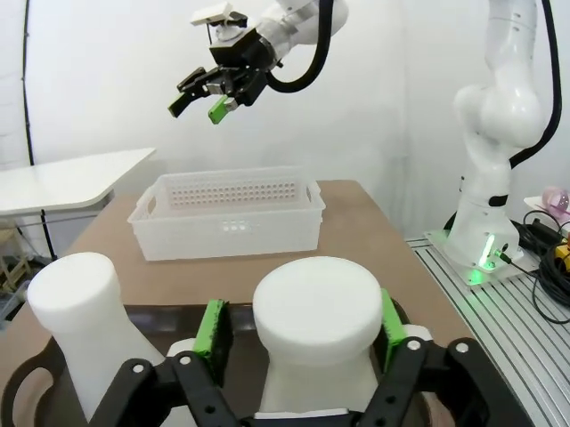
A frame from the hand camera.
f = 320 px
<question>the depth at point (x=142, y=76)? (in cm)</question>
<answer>116 cm or so.</answer>
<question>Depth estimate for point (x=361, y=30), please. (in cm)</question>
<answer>Estimated at 112 cm.</answer>
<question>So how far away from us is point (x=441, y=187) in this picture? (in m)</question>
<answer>Somewhere near 1.42 m.</answer>
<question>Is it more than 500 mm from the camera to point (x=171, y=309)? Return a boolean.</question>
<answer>False</answer>
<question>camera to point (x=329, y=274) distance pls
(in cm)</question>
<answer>Somewhere near 13 cm.</answer>
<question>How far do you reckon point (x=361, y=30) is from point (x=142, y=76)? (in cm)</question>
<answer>My estimate is 92 cm.</answer>
